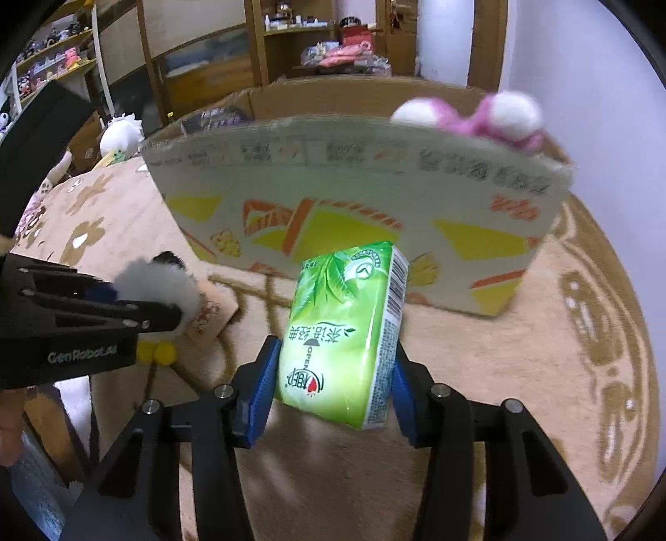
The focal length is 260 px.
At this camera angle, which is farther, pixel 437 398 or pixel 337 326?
pixel 337 326

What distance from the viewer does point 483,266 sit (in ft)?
0.382

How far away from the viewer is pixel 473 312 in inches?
5.79

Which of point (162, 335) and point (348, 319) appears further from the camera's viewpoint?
point (162, 335)

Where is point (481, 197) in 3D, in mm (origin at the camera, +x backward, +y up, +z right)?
(-88, 32, 61)

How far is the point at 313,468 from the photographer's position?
4.19 inches

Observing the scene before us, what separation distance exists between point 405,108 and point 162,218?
0.925ft

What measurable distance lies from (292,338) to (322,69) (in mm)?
1216

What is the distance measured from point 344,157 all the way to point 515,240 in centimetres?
8.7

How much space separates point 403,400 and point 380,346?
0.022 meters

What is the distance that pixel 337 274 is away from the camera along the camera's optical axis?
0.109 metres

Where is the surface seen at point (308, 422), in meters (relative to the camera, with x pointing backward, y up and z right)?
(-0.122, -0.078, -0.012)

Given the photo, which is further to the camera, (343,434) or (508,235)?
(343,434)

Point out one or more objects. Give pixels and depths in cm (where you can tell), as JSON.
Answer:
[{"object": "box", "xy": [354, 199], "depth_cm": 11.1}, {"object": "green tissue pack", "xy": [346, 333], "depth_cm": 9.4}, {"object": "small flat card", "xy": [211, 307], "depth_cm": 16.9}, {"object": "white plush", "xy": [121, 134]}]

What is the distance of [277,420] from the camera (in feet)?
0.404

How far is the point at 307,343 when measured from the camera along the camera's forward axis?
98 mm

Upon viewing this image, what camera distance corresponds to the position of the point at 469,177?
0.275 ft

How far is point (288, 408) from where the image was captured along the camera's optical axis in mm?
127
